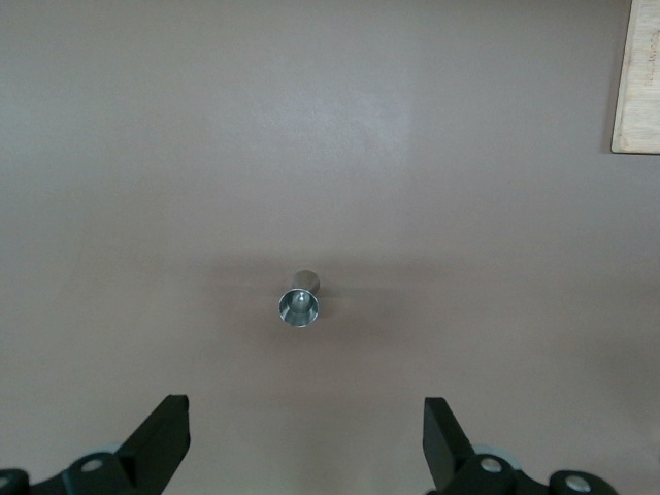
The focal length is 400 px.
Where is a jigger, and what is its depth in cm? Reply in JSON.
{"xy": [299, 304], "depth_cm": 49.6}
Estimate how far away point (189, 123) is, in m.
0.55
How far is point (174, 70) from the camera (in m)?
0.53
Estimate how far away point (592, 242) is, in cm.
57.3
